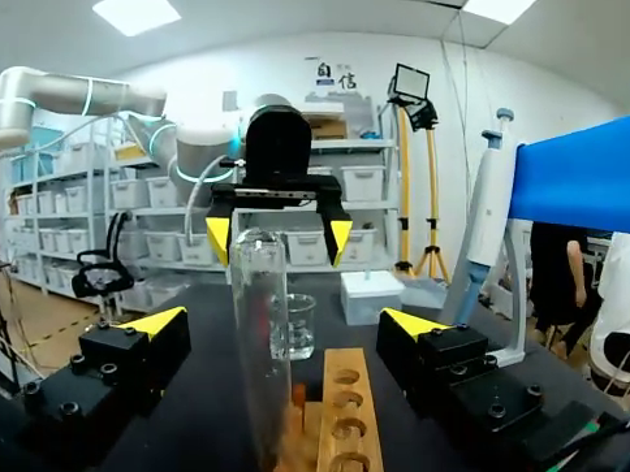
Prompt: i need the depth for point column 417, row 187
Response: About 2.225 metres

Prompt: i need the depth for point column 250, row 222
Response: About 2.128 metres

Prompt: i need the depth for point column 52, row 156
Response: About 1.869 metres

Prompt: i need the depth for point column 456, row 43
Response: About 2.093 metres

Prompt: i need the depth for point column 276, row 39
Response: About 2.139 metres

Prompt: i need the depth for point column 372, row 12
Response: About 1.776 metres

